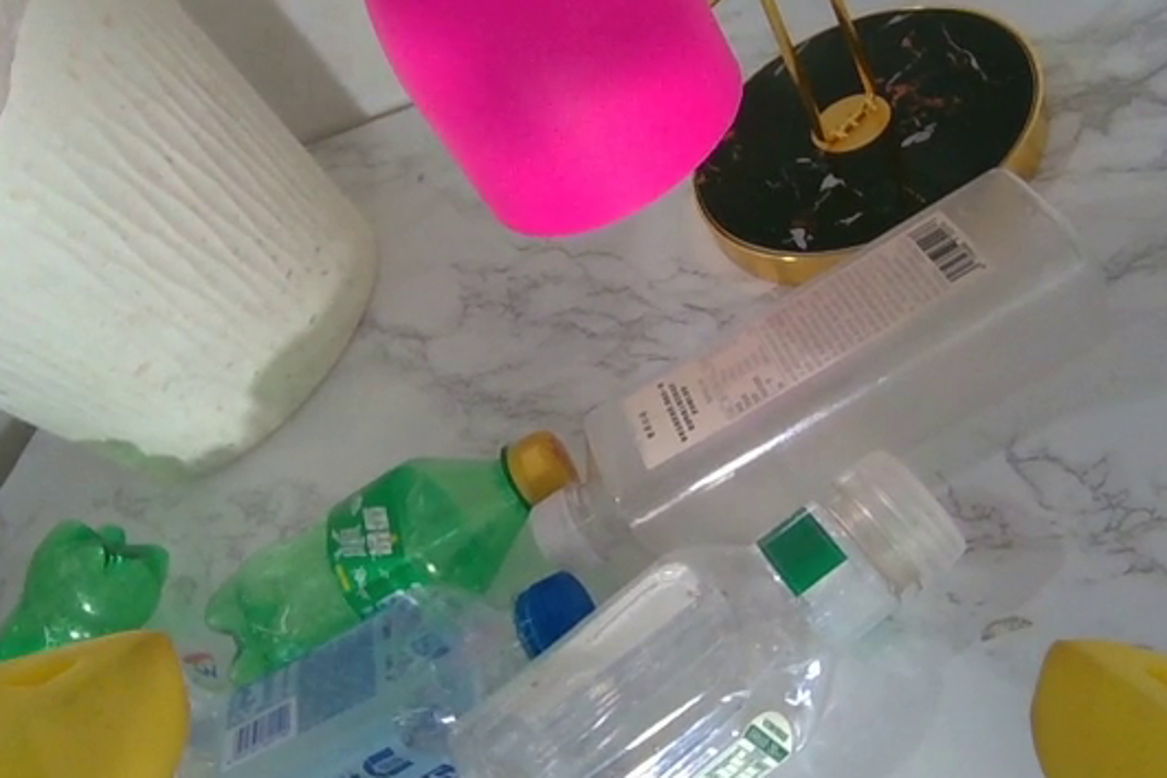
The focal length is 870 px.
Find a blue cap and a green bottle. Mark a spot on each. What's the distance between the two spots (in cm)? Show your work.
Blue cap: pixel (557, 601), depth ≈ 29.4 cm
Green bottle: pixel (436, 519), depth ≈ 32.9 cm
Gap across the image ≈ 5.2 cm
Depth gap = 32.9 − 29.4 = 3.5 cm
Total distance = √(gap across the image² + depth gap²) = √(5.2² + 3.5²) = 6.3 cm
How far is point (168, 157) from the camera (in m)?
0.415
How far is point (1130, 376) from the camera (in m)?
0.281
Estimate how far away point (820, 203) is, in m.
0.365
